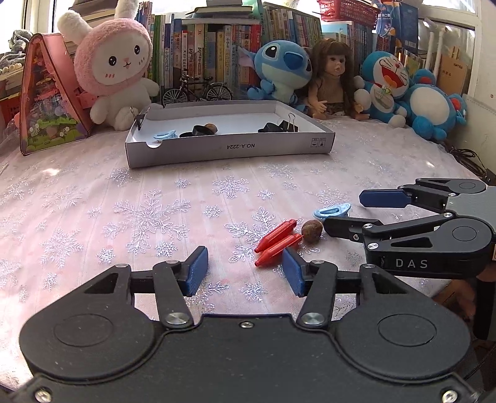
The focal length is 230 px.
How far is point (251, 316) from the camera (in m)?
0.061
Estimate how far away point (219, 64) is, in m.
0.557
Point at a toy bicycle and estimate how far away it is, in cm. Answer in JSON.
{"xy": [198, 90], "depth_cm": 54.6}
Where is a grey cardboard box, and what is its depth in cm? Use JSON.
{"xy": [229, 145], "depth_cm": 29.2}
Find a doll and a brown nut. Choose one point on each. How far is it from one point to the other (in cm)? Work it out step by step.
Doll: pixel (333, 79), depth ≈ 52.3 cm
Brown nut: pixel (312, 231), depth ≈ 18.5 cm
Offset across the image ≈ 37.7 cm
Depth offset = 52.3 - 18.5 = 33.8 cm
Distance = sqrt(offset across the image^2 + depth offset^2) = sqrt(37.7^2 + 33.8^2) = 50.6 cm
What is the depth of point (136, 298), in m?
0.132
